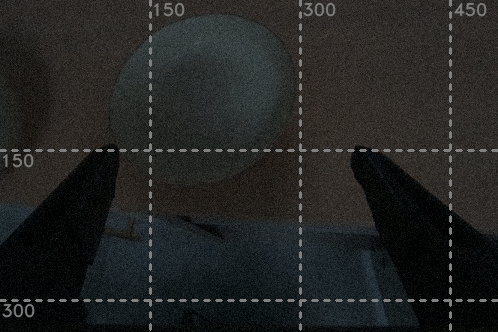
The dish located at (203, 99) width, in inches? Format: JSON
{"answer_in": 5.6}
